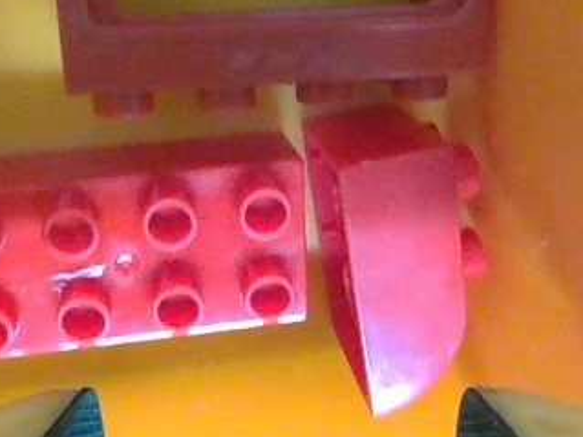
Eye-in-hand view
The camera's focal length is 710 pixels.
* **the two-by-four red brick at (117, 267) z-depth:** 5 inches
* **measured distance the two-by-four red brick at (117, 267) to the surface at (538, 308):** 3 inches
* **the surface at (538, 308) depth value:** 5 inches
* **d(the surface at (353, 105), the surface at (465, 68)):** 1 inch
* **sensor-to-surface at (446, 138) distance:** 5 inches
